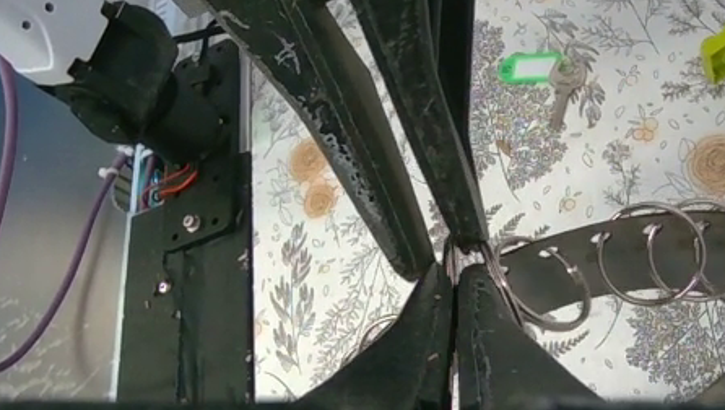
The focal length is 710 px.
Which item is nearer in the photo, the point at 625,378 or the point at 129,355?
the point at 625,378

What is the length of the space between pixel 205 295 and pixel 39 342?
17.5cm

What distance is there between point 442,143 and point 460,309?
3.5 cm

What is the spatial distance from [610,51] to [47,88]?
1.293ft

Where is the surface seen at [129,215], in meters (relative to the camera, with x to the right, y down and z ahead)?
(-0.198, 0.009, 0.641)

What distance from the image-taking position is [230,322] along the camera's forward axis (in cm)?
53.2

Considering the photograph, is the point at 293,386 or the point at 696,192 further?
the point at 293,386

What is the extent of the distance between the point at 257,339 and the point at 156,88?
19.6cm

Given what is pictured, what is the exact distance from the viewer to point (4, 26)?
1.521 ft

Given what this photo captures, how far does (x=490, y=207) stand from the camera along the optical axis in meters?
0.459

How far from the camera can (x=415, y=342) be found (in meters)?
0.098

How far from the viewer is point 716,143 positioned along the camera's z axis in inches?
15.54

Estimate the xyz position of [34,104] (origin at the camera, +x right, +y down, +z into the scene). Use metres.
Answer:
(-0.344, -0.107, 0.798)

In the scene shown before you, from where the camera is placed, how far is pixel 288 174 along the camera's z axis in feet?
1.859

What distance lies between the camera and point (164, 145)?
0.587m

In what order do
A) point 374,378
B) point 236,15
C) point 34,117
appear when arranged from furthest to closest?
point 34,117 → point 236,15 → point 374,378

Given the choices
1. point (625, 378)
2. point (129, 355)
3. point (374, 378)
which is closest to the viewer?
point (374, 378)

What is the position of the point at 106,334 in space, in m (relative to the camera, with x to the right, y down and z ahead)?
(-0.201, 0.103, 0.594)

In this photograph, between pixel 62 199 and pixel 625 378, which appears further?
pixel 62 199

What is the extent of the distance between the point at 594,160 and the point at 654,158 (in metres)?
0.038

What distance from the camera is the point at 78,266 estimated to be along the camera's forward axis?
64.9cm

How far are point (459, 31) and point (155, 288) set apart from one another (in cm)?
46.9

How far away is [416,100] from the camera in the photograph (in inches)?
5.15
